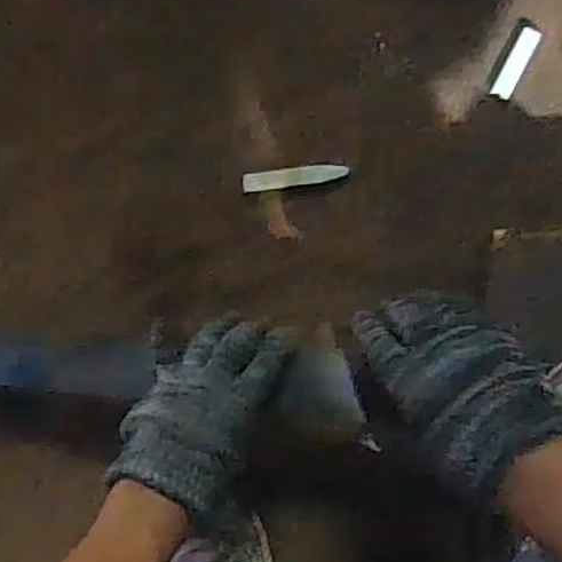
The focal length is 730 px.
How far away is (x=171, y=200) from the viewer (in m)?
0.553

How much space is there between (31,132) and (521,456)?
16.62 inches

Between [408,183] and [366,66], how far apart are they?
85 millimetres

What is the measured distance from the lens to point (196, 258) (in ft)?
1.796

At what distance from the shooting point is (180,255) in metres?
0.551

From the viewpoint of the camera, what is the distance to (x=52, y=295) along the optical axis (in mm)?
567

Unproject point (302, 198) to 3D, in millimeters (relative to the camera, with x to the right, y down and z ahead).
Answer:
(16, -59, 531)

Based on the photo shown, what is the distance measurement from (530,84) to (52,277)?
1.230ft

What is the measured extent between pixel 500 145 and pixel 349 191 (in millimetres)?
109

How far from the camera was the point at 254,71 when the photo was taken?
20.75 inches

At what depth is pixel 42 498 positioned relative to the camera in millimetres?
564

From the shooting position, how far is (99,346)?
56.2cm

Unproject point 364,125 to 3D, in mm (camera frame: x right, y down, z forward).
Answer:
(59, -109, 520)

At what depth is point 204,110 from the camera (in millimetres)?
540

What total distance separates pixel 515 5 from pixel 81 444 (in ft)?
1.449

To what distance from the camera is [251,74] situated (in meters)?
0.528

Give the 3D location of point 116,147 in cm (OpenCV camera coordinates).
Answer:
(-12.3, -10.0, 55.8)

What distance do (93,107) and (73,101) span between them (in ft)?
0.051
